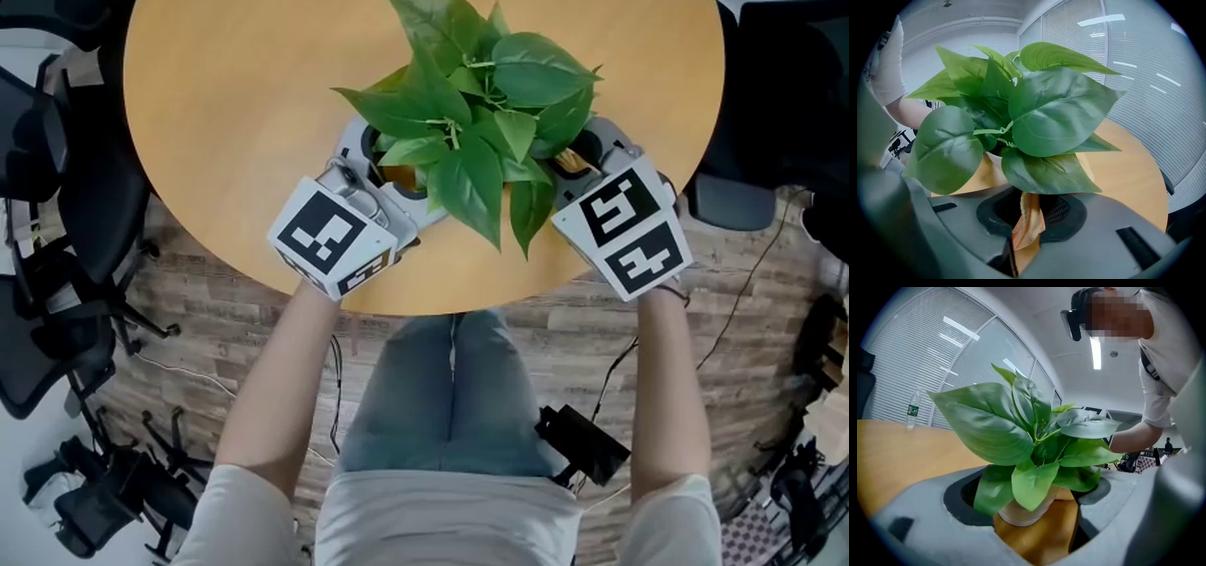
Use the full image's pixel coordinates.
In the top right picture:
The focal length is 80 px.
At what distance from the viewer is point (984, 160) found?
0.201 meters

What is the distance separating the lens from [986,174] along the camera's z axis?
17.1 centimetres

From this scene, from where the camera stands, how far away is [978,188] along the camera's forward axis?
143 millimetres
